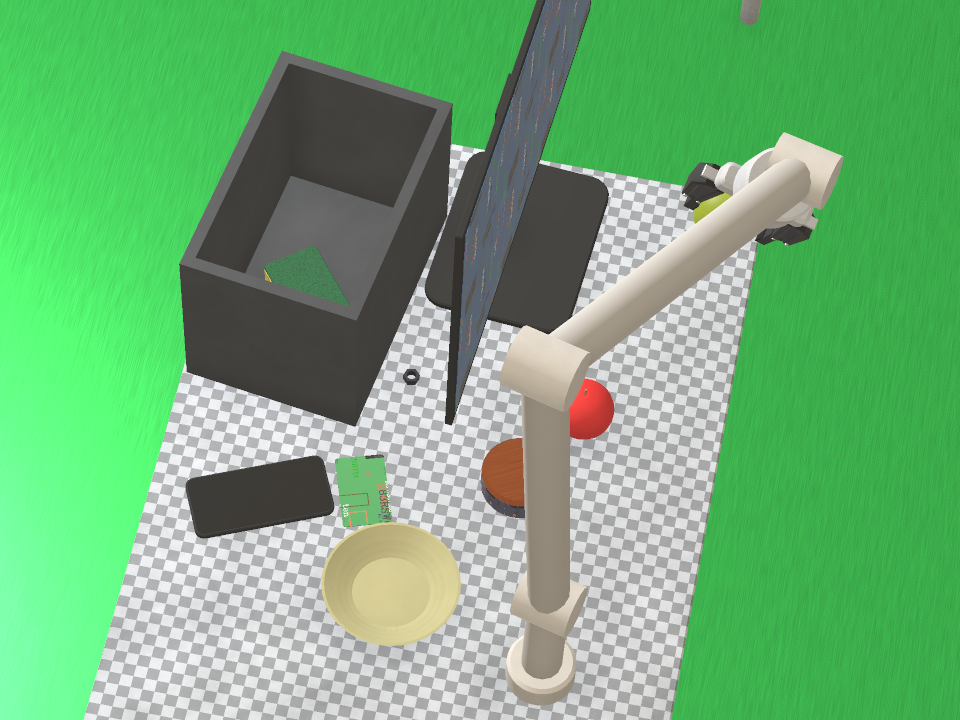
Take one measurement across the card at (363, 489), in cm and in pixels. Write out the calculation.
Physical span ≈ 5.2 cm
Edges: (339, 493), (387, 487)
Apparent span = sqrt((387 - 339)^2 + (493 - 487)^2) = 48 px
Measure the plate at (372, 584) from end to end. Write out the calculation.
Physical span ≈ 14.8 cm
Edges: (321, 584), (460, 584)
Apparent span = 460 - 321 = 139 px
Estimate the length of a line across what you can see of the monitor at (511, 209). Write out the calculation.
Physical span ≈ 16.9 cm
Edges: (457, 191), (596, 238)
Apparent span = sqrt((596 - 457)^2 + (238 - 191)^2) = 147 px
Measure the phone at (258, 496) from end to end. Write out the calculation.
Physical span ≈ 15.2 cm
Edges: (190, 509), (328, 484)
Apparent span = sqrt((328 - 190)^2 + (509 - 484)^2) = 140 px
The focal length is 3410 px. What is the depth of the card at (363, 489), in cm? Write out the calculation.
Distance from the camera = focal length * physical span / apparent span = 3410 * 5.2 / 48 = 369.4 cm
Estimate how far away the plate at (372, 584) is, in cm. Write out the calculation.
Distance from the camera = focal length * physical span / apparent span = 3410 * 14.8 / 139 = 363.1 cm
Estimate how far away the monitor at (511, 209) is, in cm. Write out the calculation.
Distance from the camera = focal length * physical span / apparent span = 3410 * 16.9 / 147 = 392.0 cm
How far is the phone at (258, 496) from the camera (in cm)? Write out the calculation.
Distance from the camera = focal length * physical span / apparent span = 3410 * 15.2 / 140 = 370.2 cm
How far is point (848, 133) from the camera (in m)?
5.08
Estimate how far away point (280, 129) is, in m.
3.80
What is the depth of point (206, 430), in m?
3.75
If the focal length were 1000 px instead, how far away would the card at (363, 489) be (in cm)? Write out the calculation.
Distance from the camera = focal length * physical span / apparent span = 1000 * 5.2 / 48 = 108.3 cm
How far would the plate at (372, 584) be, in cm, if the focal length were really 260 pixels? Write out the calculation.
Distance from the camera = focal length * physical span / apparent span = 260 * 14.8 / 139 = 27.7 cm
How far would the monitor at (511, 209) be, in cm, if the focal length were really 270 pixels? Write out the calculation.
Distance from the camera = focal length * physical span / apparent span = 270 * 16.9 / 147 = 31.0 cm
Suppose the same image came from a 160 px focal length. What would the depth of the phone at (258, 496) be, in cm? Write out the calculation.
Distance from the camera = focal length * physical span / apparent span = 160 * 15.2 / 140 = 17.4 cm
